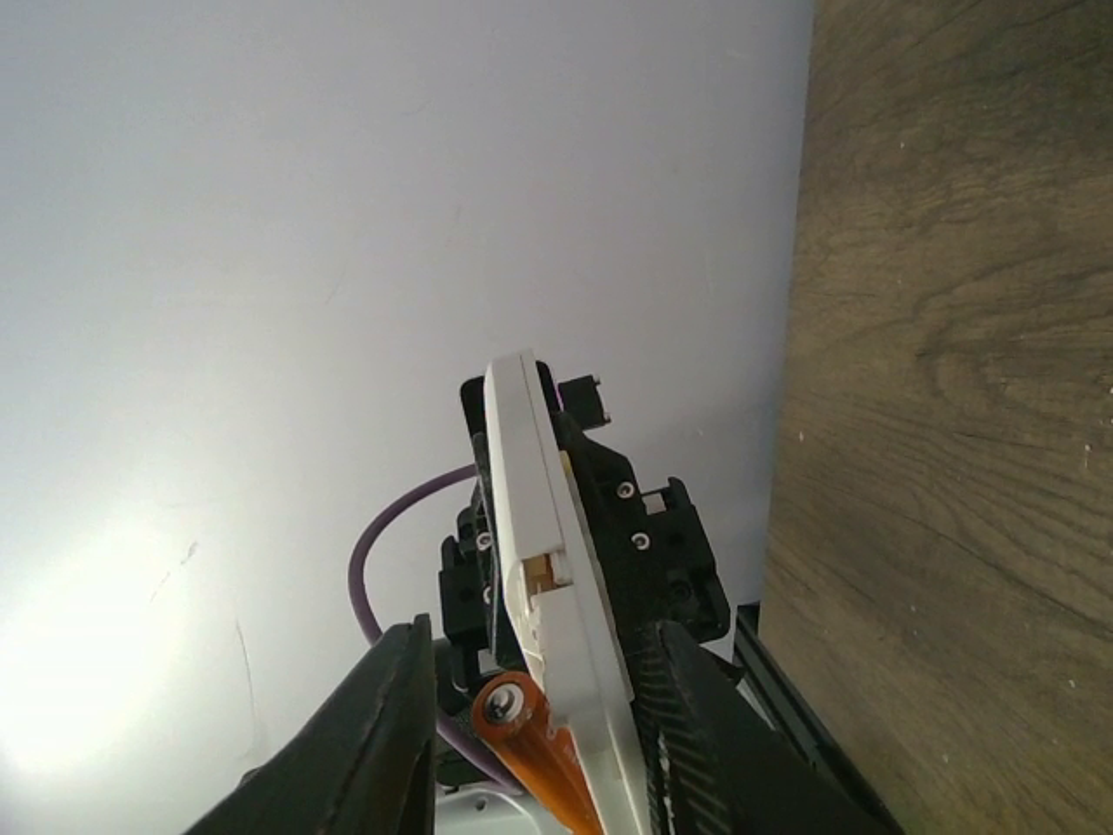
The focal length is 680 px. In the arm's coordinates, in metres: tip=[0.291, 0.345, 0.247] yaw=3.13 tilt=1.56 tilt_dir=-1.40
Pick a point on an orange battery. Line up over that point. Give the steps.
Orange battery: pixel (534, 748)
Spot straight below the gripper: (564, 662)
Offset right in the picture ≈ -0.010 m
Offset up in the picture ≈ -0.008 m
Picture right, in the arm's axes = (cos(yaw), sin(yaw)) = (cos(3.13), sin(3.13)) = (-1.000, 0.012)
Picture up, in the arm's axes = (-sin(yaw), cos(yaw)) = (-0.012, -1.000)
Move = offset right × picture right + offset up × picture up = -0.010 × (-1.000, 0.012) + (-0.008) × (-0.012, -1.000) = (0.010, 0.008) m
Target = tip + move = (0.291, 0.345) + (0.010, 0.008) = (0.301, 0.353) m
Length of the move = √(0.010² + 0.008²) = 0.013 m
Already lined up (within 0.02 m)? 0.013 < 0.02, so yes
